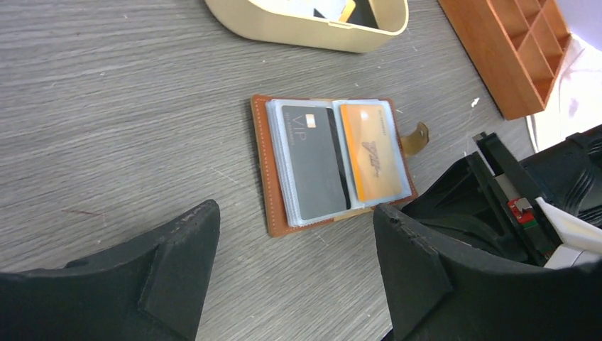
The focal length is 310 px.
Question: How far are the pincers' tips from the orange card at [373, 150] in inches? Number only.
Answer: 5.7

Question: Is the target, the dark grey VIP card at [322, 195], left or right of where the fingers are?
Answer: right

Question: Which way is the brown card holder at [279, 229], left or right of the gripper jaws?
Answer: left

